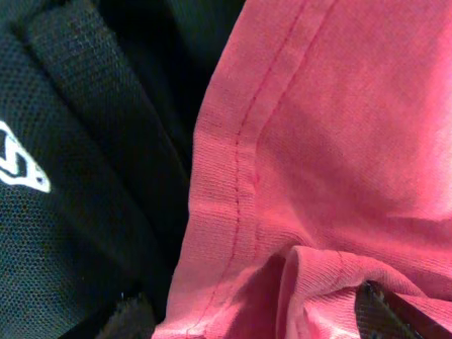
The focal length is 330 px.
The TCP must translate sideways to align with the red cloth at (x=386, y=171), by 1.6 in to the right.
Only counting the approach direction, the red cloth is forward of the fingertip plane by 0.8 in.
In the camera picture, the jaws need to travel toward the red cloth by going up.
